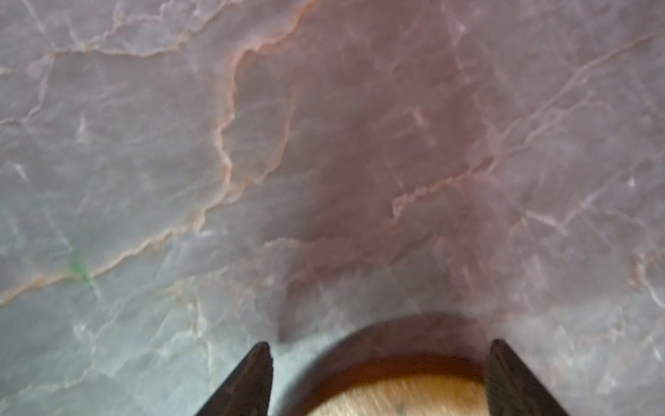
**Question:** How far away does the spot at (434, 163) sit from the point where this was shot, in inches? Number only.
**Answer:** 3.9

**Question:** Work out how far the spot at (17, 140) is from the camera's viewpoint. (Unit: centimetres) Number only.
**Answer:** 10.8

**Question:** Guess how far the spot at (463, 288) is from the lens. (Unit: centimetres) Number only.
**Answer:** 10.4

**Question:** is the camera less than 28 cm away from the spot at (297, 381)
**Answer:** yes

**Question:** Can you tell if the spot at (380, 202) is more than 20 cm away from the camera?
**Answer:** no

